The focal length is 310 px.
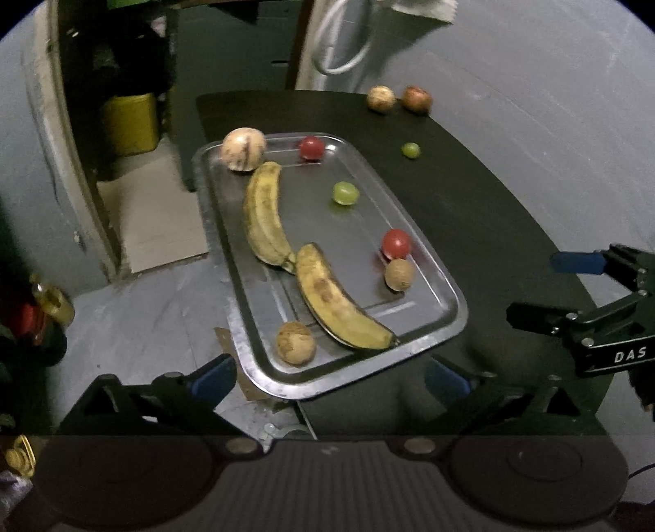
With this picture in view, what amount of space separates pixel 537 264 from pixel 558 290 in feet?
0.165

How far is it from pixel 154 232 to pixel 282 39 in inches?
36.76

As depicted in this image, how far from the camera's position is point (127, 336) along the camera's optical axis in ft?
2.844

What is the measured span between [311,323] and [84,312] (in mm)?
1106

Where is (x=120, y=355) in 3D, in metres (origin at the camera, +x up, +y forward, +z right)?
(-0.250, 0.824, -0.712)

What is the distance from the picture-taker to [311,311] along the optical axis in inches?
8.90

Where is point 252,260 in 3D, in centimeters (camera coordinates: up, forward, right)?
(1.8, 25.6, -6.8)

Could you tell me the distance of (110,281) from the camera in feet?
3.098

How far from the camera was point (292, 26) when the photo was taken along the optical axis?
0.838m

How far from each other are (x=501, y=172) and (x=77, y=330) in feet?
4.409

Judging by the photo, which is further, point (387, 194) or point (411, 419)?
point (387, 194)

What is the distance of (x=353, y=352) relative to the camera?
0.227 meters

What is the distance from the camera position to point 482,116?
0.472 meters

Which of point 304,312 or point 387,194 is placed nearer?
point 304,312

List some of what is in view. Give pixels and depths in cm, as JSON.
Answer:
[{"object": "metal tray", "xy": [450, 323], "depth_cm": 25.3}, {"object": "small brown fruit", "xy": [295, 343], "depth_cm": 19.6}]

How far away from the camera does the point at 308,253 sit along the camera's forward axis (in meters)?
0.240

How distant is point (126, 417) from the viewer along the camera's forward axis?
0.060m

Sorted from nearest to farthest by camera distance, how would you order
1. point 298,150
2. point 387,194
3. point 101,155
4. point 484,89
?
point 387,194 → point 298,150 → point 484,89 → point 101,155
